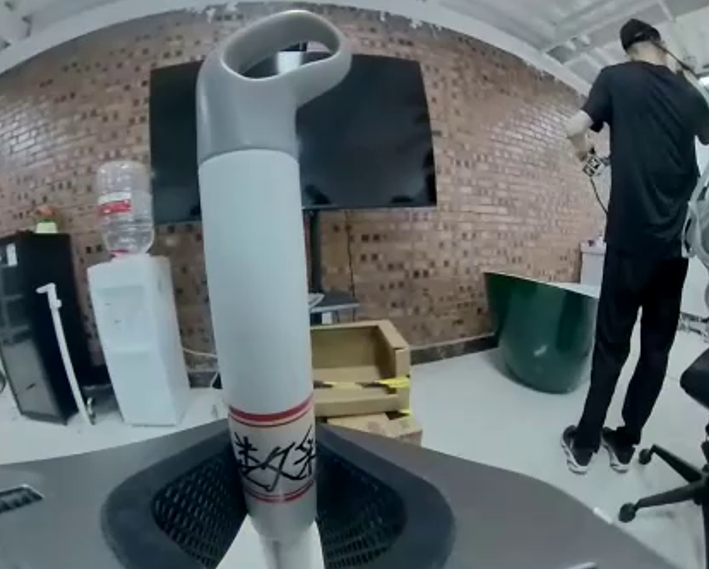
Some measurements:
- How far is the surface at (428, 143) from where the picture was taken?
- 1.178m
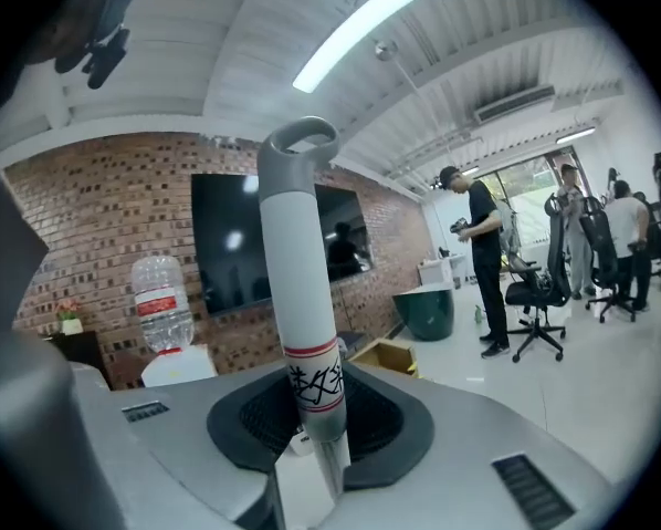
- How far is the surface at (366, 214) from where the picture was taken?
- 2.401m
